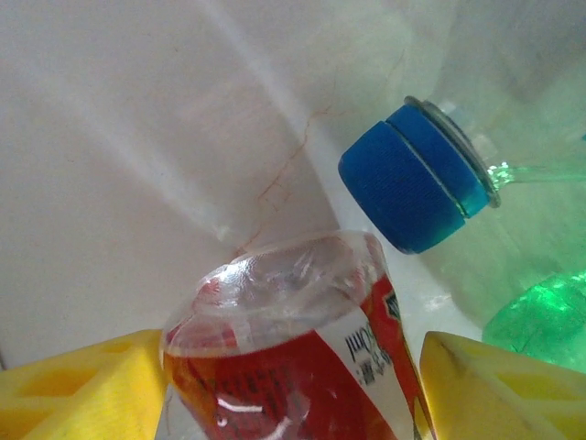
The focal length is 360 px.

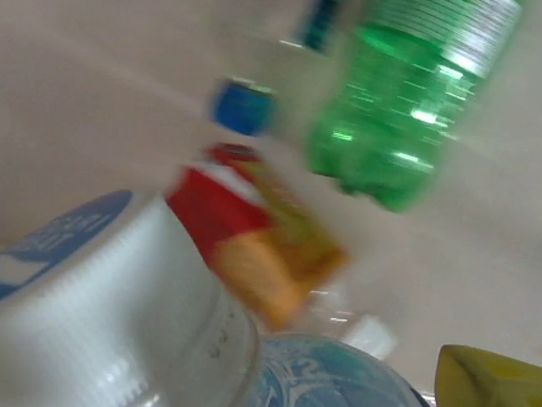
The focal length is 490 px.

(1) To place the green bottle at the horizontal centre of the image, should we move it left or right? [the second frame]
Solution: left
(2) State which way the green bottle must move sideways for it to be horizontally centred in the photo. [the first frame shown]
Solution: left
